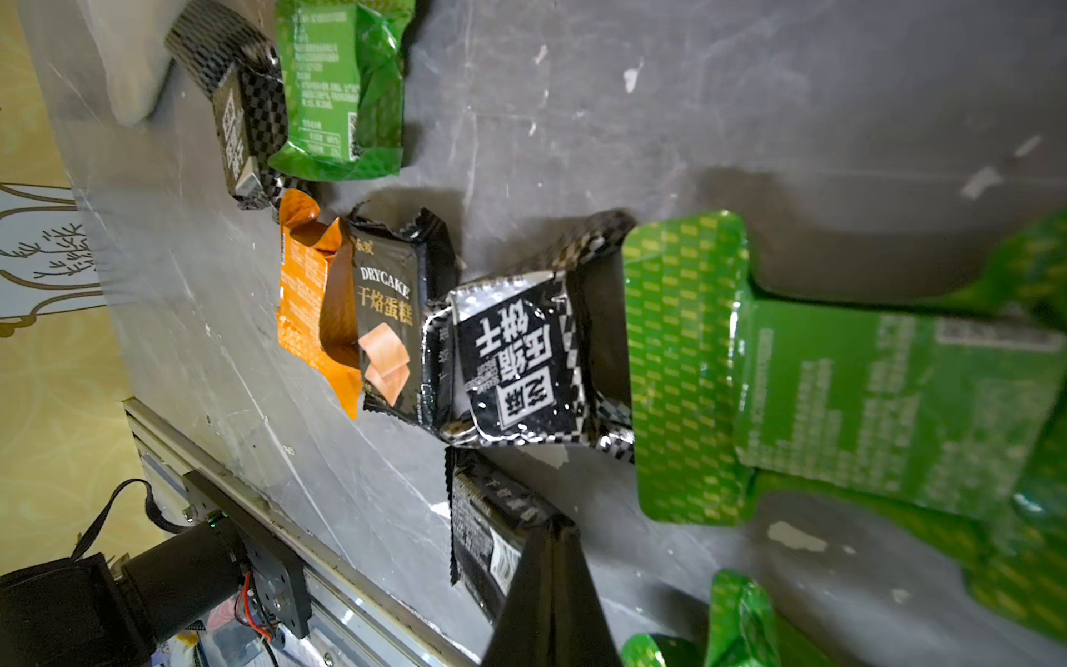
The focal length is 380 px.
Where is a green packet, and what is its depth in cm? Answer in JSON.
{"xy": [339, 38], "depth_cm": 11.3}
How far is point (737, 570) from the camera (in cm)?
10.2
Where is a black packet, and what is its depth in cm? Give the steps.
Position in the image: (405, 272)
Endpoints: (402, 228), (410, 422)
Apparent span = √((410 - 402)² + (422 - 228)²) = 194 px
True span ≈ 6.1 cm
Depth = focal length · true span / apparent span = 380 · 6.1 / 194 = 11.9 cm
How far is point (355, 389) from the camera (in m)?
0.151
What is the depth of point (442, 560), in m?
0.177
